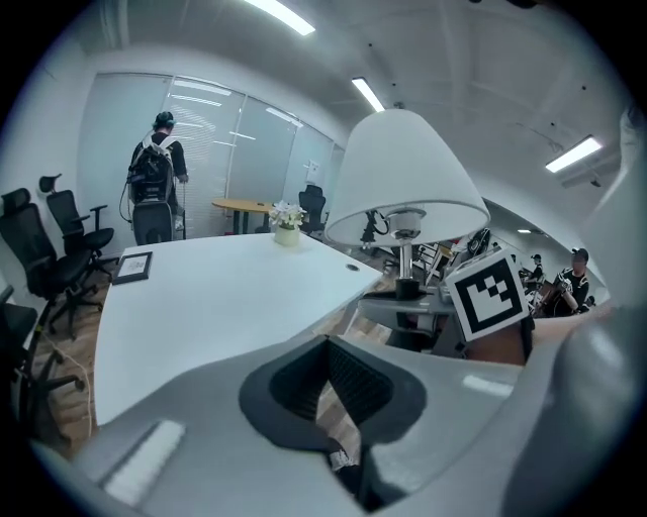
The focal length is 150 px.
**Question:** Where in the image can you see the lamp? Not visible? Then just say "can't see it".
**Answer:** (404,177)

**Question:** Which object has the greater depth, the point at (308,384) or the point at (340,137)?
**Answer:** point at (340,137)

